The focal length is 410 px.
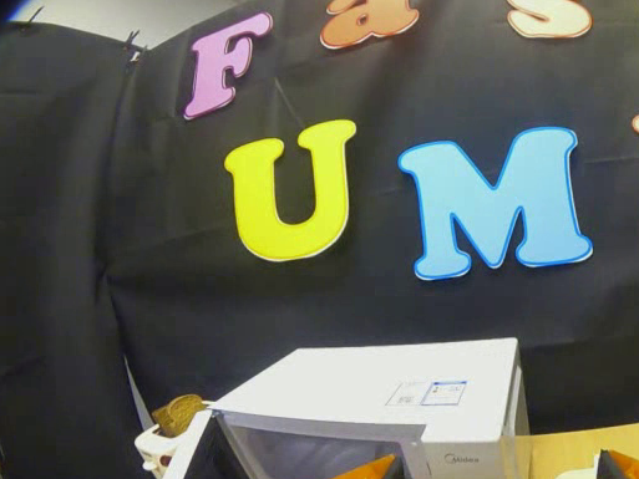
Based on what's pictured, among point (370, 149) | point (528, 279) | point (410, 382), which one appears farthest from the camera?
point (370, 149)

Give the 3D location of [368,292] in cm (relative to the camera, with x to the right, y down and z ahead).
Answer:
(8.9, 11.1, 72.3)

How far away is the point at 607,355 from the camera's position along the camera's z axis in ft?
1.643

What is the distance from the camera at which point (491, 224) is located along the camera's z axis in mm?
620

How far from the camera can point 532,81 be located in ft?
2.004

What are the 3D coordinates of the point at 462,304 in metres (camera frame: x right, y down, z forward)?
(0.243, 0.126, 0.638)

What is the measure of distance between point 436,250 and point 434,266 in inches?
1.27

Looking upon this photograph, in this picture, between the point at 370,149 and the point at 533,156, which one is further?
the point at 370,149

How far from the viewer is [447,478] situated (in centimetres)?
30.1

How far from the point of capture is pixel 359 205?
0.738m

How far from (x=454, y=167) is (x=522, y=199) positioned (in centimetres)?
13.7

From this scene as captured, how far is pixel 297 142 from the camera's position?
0.798m

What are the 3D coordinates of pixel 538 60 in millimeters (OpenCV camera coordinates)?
(362, -408, 609)

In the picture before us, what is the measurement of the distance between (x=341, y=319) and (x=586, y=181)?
52.7 cm

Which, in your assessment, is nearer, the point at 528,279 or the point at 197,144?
the point at 528,279

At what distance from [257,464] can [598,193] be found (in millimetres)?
737

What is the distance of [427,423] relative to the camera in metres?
0.336

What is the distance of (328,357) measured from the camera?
62.2 cm

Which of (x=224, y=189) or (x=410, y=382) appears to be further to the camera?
(x=224, y=189)

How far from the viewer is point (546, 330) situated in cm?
56.2

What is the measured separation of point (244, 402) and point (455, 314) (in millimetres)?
389

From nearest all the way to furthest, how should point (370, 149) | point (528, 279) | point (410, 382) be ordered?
1. point (410, 382)
2. point (528, 279)
3. point (370, 149)

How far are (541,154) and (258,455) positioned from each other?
28.16 inches
